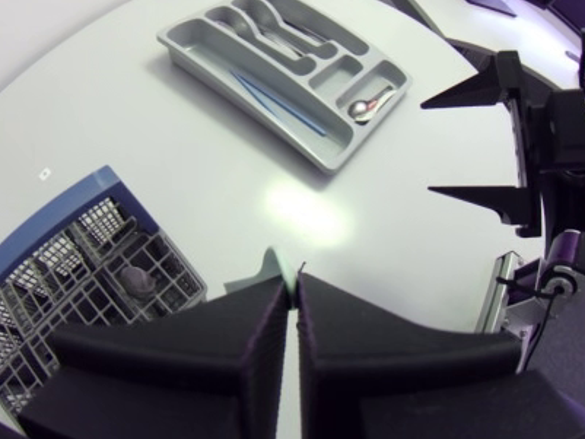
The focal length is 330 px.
Estimate the camera's range to the point at (187, 85).
A: 473 millimetres
B: 226 millimetres
A
Along the viewing direction, how far away is the point at (416, 210)?
A: 240 millimetres
B: 452 millimetres
B
Could you estimate how far the point at (353, 177) is from the camera?
A: 260 millimetres
B: 798 millimetres
C: 456 millimetres
D: 149 millimetres
C
Is the point at (533, 225) nearer the camera than the point at (321, 269) is?
A: Yes
B: No
A
Does the camera see the spoon at (137, 285) at a greater distance than the point at (270, 120)?
A: Yes
B: No
B
Under 100 millimetres from the camera, the point at (66, 277)?
A: No
B: Yes
A
Could you tell me how far apart the spoon at (137, 285) and the point at (533, 225) really are?
A: 441 millimetres
B: 310 millimetres
C: 218 millimetres
B
Find the distance between the point at (270, 120) and the point at (416, 210).
A: 1335 millimetres
B: 241 millimetres
C: 426 millimetres
D: 754 millimetres
B
